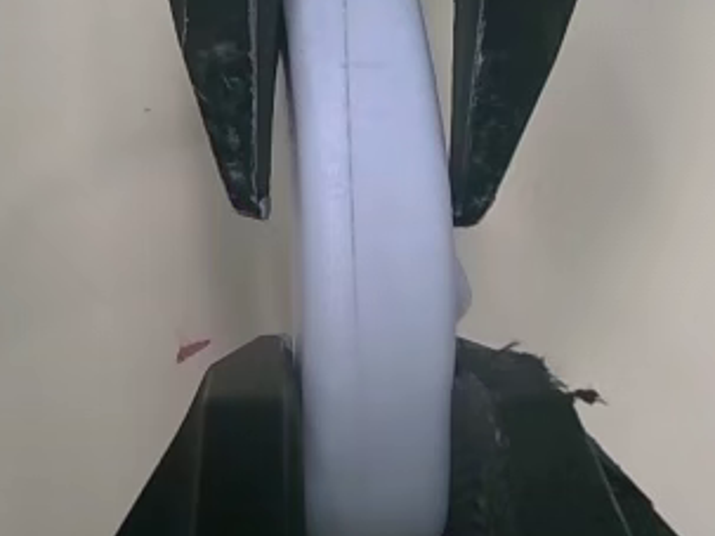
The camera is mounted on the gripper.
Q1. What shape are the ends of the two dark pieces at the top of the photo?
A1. Tapered, with narrow blunt tips.

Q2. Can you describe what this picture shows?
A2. A smooth white object with a thin line along it sits between dark gripper fingers, over a plain pale surface with a small reddish mark.

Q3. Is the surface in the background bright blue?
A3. No, it's a pale cream color.

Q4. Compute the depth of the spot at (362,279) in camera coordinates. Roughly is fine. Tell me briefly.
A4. Looks like 8 centimeters.

